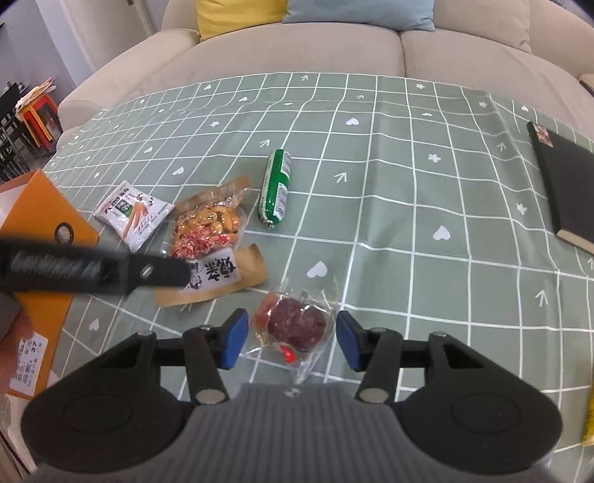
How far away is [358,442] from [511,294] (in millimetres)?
191

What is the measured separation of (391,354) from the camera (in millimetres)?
76

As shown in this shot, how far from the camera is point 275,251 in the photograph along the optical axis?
215 millimetres

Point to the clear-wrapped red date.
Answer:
[297,325]

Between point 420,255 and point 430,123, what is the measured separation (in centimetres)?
19.2

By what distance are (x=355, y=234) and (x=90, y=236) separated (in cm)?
27.7

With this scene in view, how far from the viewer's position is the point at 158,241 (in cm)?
24.2

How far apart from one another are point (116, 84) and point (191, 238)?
2.501ft

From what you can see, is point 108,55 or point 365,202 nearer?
point 365,202

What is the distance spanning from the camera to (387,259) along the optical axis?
0.638ft

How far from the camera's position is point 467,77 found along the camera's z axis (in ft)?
1.111

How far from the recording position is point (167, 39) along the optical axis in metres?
0.731

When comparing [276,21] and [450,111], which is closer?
[450,111]

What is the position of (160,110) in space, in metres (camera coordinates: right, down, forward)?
(-0.249, -0.262, 0.430)

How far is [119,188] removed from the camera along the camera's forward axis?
296mm

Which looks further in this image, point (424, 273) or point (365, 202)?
point (365, 202)

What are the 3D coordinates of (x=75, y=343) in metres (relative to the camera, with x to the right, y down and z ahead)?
(-0.212, 0.090, 0.196)

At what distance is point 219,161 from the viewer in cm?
29.2
